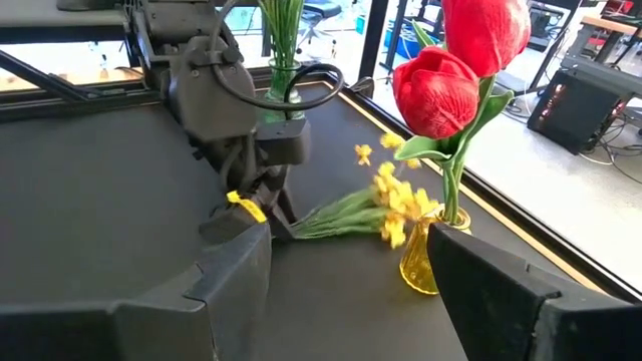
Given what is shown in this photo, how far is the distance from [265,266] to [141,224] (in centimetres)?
36.3

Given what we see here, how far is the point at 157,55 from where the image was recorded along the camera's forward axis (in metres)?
0.274

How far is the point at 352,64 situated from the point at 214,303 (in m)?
3.429

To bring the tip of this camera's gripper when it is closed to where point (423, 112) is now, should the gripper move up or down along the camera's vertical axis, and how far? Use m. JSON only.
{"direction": "up", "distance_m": 0.047}

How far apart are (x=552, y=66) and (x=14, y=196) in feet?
12.778

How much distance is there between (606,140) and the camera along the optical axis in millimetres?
2733

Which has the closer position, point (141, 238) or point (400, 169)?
point (141, 238)

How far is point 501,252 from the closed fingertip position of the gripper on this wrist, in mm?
43

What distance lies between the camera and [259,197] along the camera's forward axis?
1.069 feet

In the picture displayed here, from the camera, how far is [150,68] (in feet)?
0.862

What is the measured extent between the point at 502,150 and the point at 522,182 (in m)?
0.386

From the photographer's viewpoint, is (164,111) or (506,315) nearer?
(506,315)

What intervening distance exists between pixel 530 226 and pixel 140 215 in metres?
0.526

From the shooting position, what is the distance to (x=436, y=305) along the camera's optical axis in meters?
0.355

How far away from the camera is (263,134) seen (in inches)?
12.96

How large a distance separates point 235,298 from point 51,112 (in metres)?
0.672

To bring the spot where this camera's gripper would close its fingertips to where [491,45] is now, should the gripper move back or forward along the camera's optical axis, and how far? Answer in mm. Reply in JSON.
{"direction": "forward", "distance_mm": 29}

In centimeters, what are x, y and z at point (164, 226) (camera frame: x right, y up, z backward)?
(-20.0, -5.5, -39.5)

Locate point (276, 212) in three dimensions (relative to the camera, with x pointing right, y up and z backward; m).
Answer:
(-0.056, -0.034, -0.355)

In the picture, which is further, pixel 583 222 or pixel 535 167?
pixel 535 167

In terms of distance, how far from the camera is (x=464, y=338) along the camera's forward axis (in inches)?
3.33

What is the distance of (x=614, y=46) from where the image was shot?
239.3 cm

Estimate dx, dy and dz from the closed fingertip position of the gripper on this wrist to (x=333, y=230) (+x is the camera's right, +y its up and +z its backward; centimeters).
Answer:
(-0.4, -4.3, -30.3)

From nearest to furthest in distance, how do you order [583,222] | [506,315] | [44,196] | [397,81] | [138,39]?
[506,315] < [397,81] < [138,39] < [44,196] < [583,222]

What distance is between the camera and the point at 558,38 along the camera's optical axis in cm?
285.2

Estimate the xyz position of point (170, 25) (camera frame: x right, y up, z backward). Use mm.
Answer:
(-136, 133, -276)

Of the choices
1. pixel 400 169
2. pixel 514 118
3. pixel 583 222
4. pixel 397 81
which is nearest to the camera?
pixel 397 81
